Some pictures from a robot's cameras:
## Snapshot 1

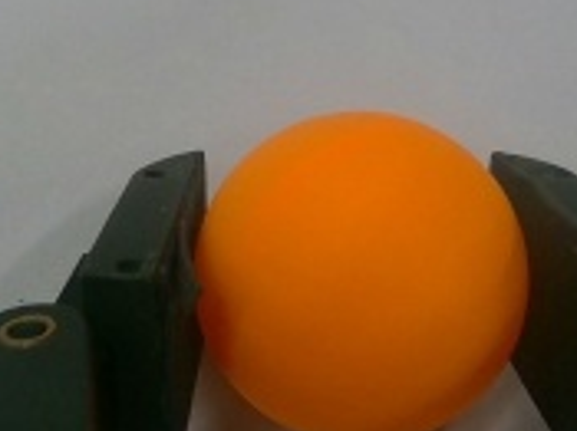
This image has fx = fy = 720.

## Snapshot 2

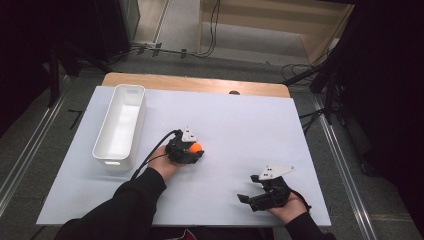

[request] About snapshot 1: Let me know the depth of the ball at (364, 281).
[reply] Looks like 7.3 centimeters.
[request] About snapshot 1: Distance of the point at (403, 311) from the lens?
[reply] The point at (403, 311) sits about 7.3 centimeters away.
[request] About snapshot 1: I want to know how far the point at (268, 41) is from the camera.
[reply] Roughly 13.2 centimeters from the viewpoint.
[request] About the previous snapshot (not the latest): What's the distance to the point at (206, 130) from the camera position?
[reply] 12.3 centimeters.
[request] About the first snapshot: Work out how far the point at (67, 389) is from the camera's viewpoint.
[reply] Somewhere near 6.2 centimeters.
